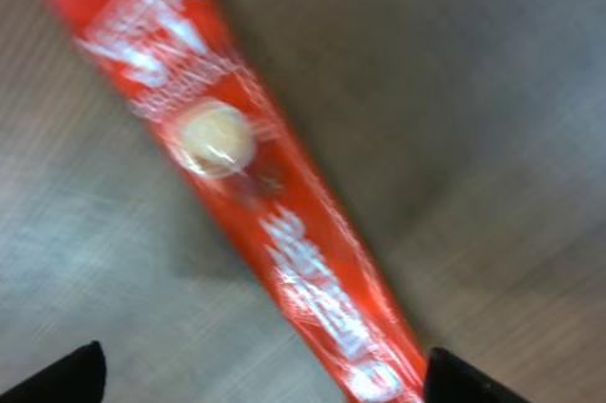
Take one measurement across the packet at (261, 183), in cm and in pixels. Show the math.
Real size ≈ 3.0 cm
Edges: (215, 218), (305, 151)
Size in pixels = √((305 − 215)² + (218 − 151)²) = 112 px
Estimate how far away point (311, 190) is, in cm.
10.4
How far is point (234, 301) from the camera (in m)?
0.127
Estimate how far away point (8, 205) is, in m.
0.121
